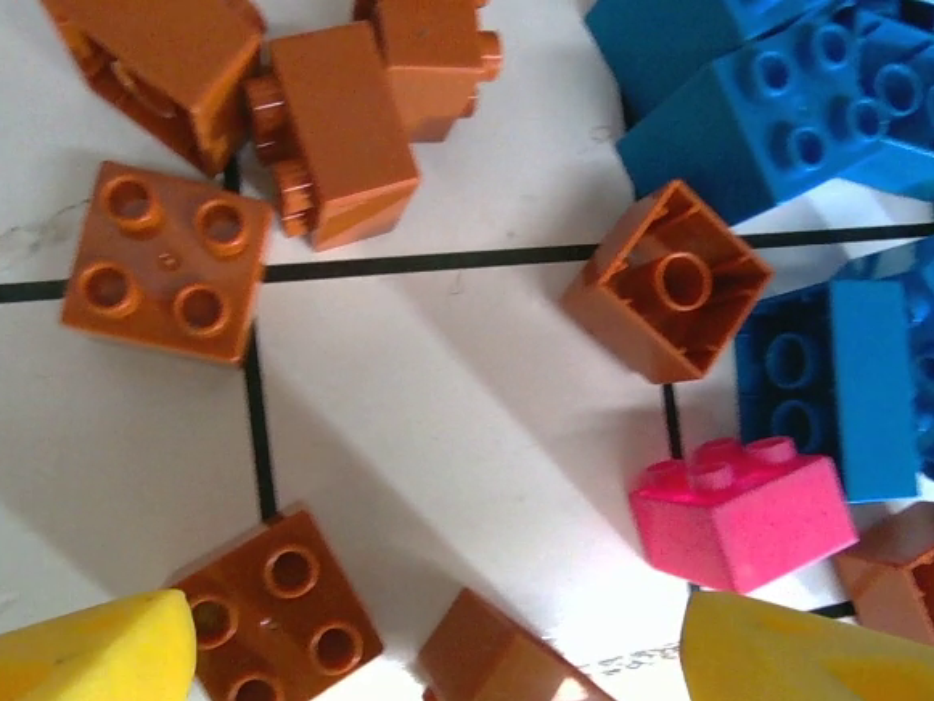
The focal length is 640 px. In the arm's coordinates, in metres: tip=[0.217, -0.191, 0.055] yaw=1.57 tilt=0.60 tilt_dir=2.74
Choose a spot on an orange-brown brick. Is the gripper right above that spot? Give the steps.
Orange-brown brick: at (280, 619)
Where the gripper would land: (377, 562)
Gap right in the picture ≈ -0.022 m
Gap up in the picture ≈ -0.006 m
Picture right, in the arm's axes = (cos(yaw), sin(yaw)) = (cos(1.57), sin(1.57)) = (0.001, 1.000)
Picture up, in the arm's axes = (-sin(yaw), cos(yaw)) = (-1.000, 0.001)
Move = gap right × picture right + gap up × picture up = -0.022 × (0.001, 1.000) + (-0.006) × (-1.000, 0.001) = (0.006, -0.022) m
New position = tip + move = (0.217, -0.191) + (0.006, -0.022) = (0.223, -0.213) m
Length of the move = √(0.006² + (-0.022)²) = 0.023 m
Lined up (within 0.02 m)? 0.023 ≥ 0.02, so no
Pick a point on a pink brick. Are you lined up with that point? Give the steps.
Pink brick: at (735, 518)
Where the gripper would land: (377, 562)
Gap right in the picture ≈ 0.066 m
Gap up in the picture ≈ 0.011 m
Picture right, in the arm's axes = (cos(yaw), sin(yaw)) = (cos(1.57), sin(1.57)) = (0.001, 1.000)
Picture up, in the arm's axes = (-sin(yaw), cos(yaw)) = (-1.000, 0.001)
Move = gap right × picture right + gap up × picture up = 0.066 × (0.001, 1.000) + 0.011 × (-1.000, 0.001) = (-0.011, 0.066) m
New position = tip + move = (0.217, -0.191) + (-0.011, 0.066) = (0.206, -0.125) m
Length of the move = √((-0.011)² + 0.066²) = 0.067 m
Lined up (within 0.02 m)? 0.067 ≥ 0.02, so no
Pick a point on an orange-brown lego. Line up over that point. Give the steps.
Orange-brown lego: at (166, 272)
Where the gripper would land: (377, 562)
Gap right in the picture ≈ -0.043 m
Gap up in the picture ≈ 0.057 m
Picture right, in the arm's axes = (cos(yaw), sin(yaw)) = (cos(1.57), sin(1.57)) = (0.001, 1.000)
Picture up, in the arm's axes = (-sin(yaw), cos(yaw)) = (-1.000, 0.001)
Move = gap right × picture right + gap up × picture up = -0.043 × (0.001, 1.000) + 0.057 × (-1.000, 0.001) = (-0.057, -0.043) m
New position = tip + move = (0.217, -0.191) + (-0.057, -0.043) = (0.160, -0.234) m
Length of the move = √((-0.057)² + (-0.043)²) = 0.071 m
Lined up before the move (within 0.02 m)? 0.071 ≥ 0.02, so no
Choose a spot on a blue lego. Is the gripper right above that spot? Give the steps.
Blue lego: at (823, 365)
Where the gripper would land: (377, 562)
Gap right in the picture ≈ 0.097 m
Gap up in the picture ≈ 0.044 m
Picture right, in the arm's axes = (cos(yaw), sin(yaw)) = (cos(1.57), sin(1.57)) = (0.001, 1.000)
Picture up, in the arm's axes = (-sin(yaw), cos(yaw)) = (-1.000, 0.001)
Move = gap right × picture right + gap up × picture up = 0.097 × (0.001, 1.000) + 0.044 × (-1.000, 0.001) = (-0.044, 0.097) m
New position = tip + move = (0.217, -0.191) + (-0.044, 0.097) = (0.173, -0.094) m
Length of the move = √((-0.044)² + 0.097²) = 0.107 m
Lined up (within 0.02 m)? 0.107 ≥ 0.02, so no
